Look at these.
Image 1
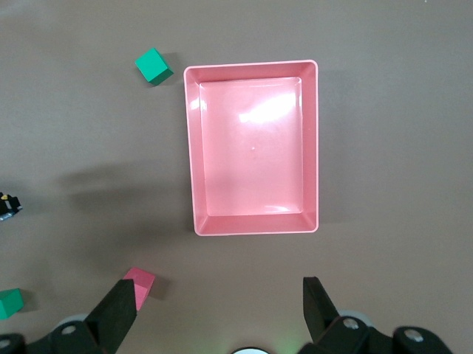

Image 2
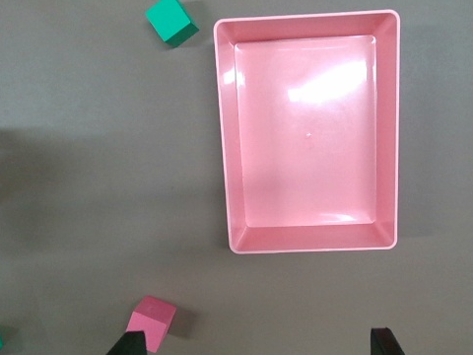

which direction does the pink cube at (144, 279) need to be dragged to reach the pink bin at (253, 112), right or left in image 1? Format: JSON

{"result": "right"}

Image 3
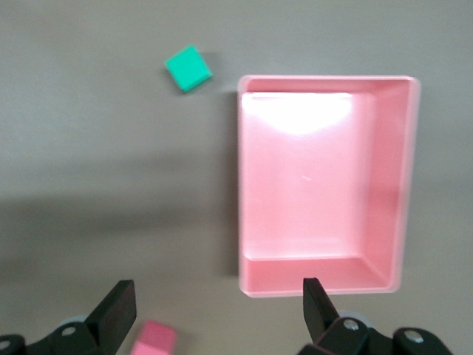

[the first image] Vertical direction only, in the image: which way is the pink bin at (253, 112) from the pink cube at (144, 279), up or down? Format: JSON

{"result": "up"}

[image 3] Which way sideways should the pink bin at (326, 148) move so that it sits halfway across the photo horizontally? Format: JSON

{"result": "left"}

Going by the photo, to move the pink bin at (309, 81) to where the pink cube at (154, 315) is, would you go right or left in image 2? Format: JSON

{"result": "left"}

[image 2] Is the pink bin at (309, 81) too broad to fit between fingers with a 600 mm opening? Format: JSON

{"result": false}

